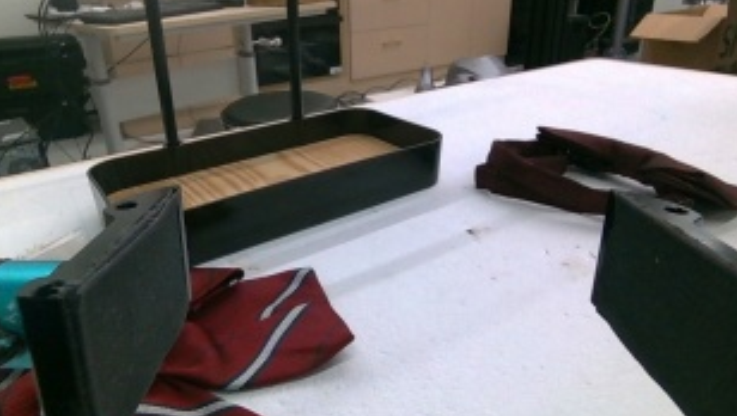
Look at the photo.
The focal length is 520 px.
Comparing the spot at x=348, y=39 with the spot at x=707, y=378, the object at greater depth is the spot at x=348, y=39.
Of the spot at x=728, y=216 and the spot at x=384, y=127, the more remote from the camera is the spot at x=384, y=127.
Relative to the camera, the spot at x=486, y=295 sits at a depth of 8.9 inches.
